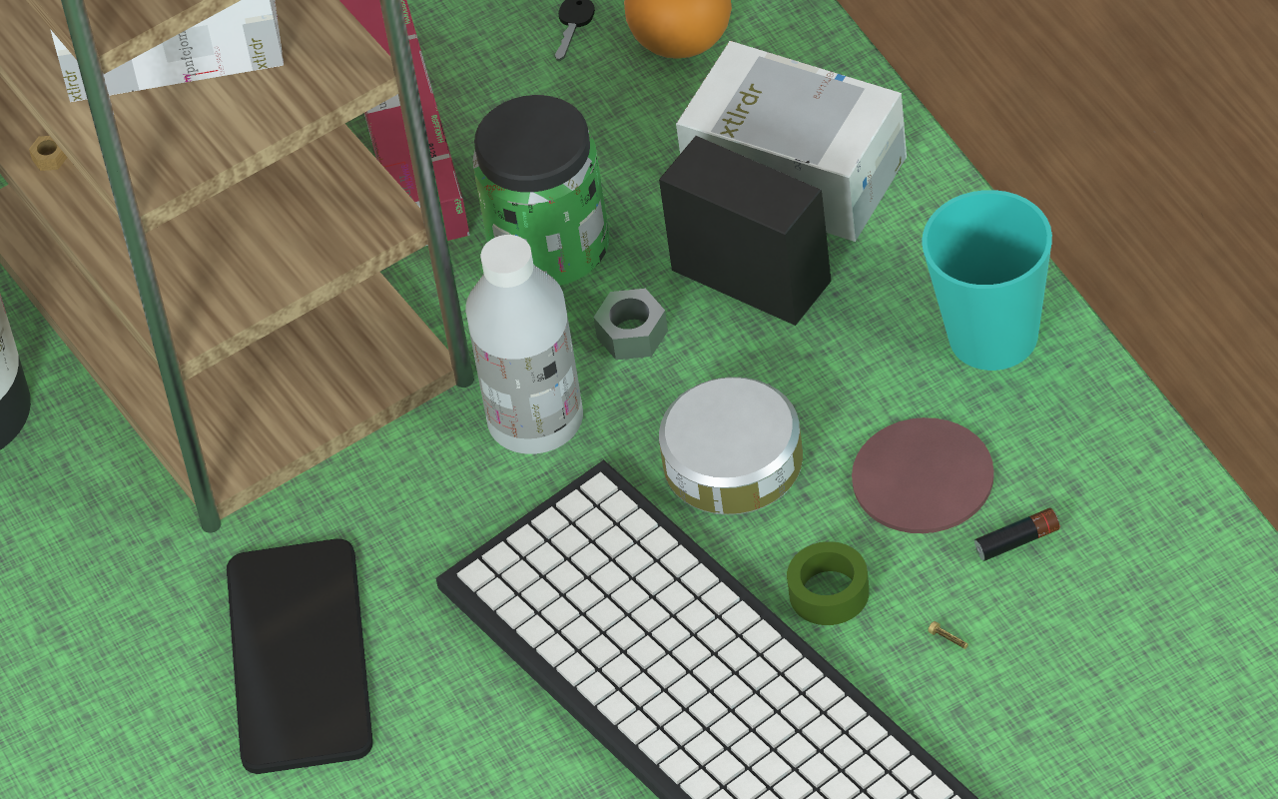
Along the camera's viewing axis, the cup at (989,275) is 315 centimeters out.
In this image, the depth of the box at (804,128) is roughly 320 centimeters.
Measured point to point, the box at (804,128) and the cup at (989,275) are 15 centimeters apart.
